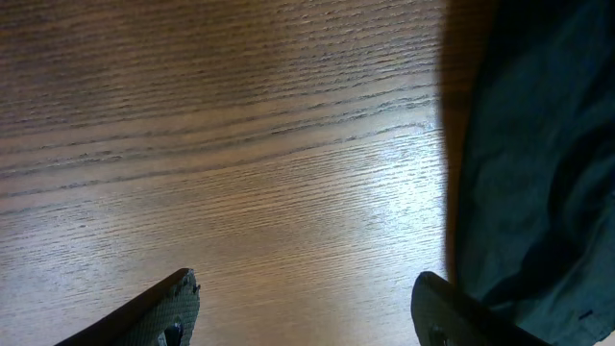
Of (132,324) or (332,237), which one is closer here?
(132,324)

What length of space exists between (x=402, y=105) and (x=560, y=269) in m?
0.128

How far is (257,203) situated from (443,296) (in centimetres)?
10.3

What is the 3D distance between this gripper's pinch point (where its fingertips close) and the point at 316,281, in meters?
0.106

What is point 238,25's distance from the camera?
0.384ft

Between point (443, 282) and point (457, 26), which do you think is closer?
point (443, 282)

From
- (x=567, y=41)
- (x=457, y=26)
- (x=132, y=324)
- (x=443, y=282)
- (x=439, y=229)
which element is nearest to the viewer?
(x=132, y=324)

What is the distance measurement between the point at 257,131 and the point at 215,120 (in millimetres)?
18

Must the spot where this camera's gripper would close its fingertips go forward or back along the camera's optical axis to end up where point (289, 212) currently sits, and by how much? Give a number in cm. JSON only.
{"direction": "forward", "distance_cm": 7.0}

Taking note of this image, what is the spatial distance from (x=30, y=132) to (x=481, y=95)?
0.185 meters

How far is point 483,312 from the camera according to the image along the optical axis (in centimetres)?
6.6

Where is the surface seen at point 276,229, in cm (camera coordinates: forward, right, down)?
(17.0, -1.5, 3.1)

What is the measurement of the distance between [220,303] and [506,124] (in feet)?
0.601

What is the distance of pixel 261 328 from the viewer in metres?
0.213

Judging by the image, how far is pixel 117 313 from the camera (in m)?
0.065

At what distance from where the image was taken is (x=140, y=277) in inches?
6.93

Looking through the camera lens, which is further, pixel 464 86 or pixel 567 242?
pixel 567 242

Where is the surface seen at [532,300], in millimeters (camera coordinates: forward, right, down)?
(176, 130, 73)

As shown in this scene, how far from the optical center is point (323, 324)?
0.219 metres

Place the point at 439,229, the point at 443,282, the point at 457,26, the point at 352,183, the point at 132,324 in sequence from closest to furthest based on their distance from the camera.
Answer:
the point at 132,324 < the point at 443,282 < the point at 457,26 < the point at 352,183 < the point at 439,229

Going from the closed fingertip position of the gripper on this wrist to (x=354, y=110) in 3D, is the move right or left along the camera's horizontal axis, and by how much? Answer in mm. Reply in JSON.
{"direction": "right", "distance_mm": 22}

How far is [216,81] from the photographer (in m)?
0.126

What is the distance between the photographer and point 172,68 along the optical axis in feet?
0.400

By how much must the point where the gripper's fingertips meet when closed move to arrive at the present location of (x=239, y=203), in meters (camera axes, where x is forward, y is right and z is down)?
(0.064, -0.033, -0.019)

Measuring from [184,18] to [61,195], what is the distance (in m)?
0.102

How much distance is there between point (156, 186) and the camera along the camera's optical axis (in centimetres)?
14.8

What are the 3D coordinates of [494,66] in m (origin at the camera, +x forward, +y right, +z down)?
(0.117, 0.072, -0.040)
